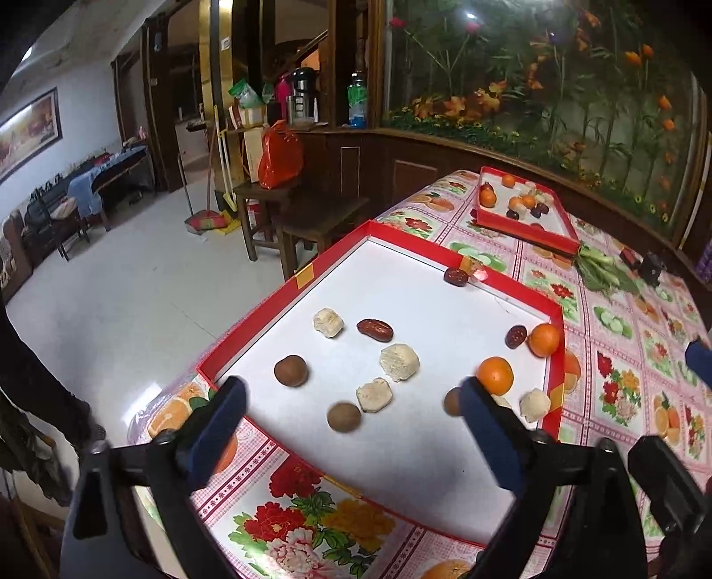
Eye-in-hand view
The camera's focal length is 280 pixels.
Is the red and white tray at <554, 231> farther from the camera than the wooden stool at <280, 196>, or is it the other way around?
wooden stool
